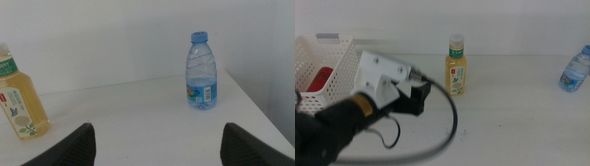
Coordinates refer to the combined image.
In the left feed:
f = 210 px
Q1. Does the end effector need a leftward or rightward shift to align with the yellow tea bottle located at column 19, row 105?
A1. Left.

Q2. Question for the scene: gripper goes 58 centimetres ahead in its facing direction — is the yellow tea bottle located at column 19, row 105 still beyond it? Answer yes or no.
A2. No.

